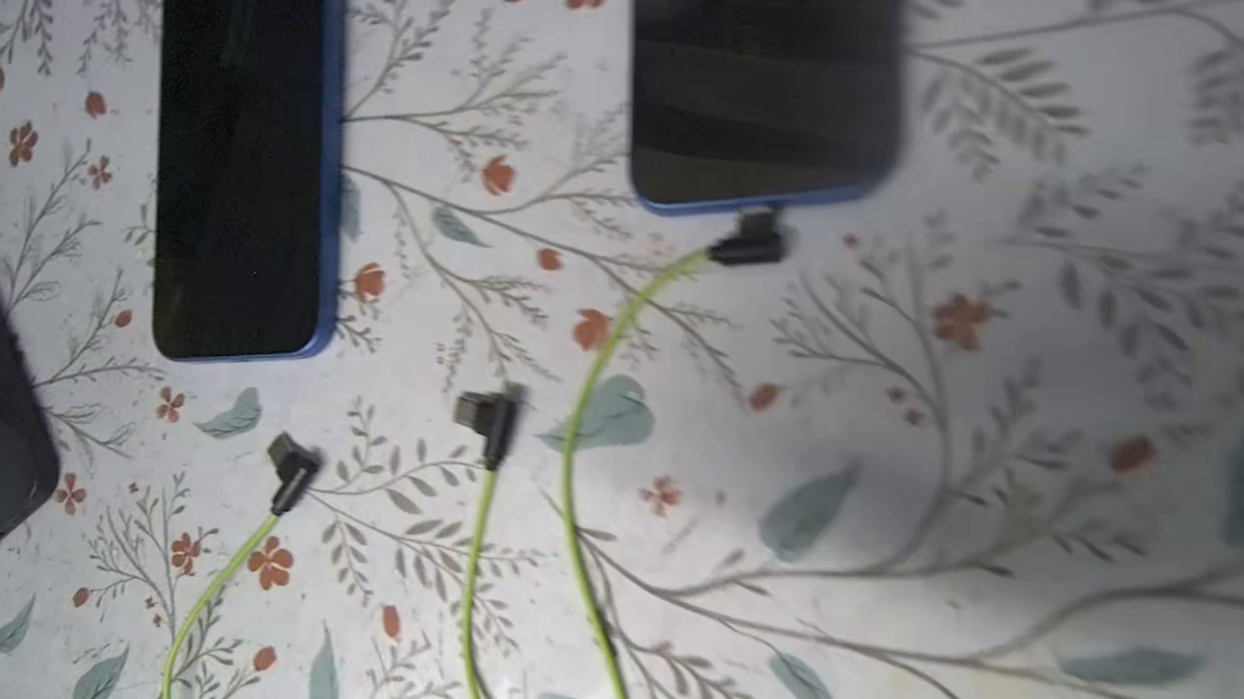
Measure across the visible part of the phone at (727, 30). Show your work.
Actual span ≈ 7.0 cm
Edges: (633, 30), (897, 31)
Span in the image = √((897 - 633)² + (31 - 30)²) = 264 px
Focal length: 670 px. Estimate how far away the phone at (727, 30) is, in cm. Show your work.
Depth = focal length × actual span / span in the image = 670 × 7.0 / 264 = 17.8 cm
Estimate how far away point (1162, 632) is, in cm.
15.4
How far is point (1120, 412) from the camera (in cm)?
15.9
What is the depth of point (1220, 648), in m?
0.151
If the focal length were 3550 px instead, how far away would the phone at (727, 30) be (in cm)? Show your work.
Depth = focal length × actual span / span in the image = 3550 × 7.0 / 264 = 94.1 cm
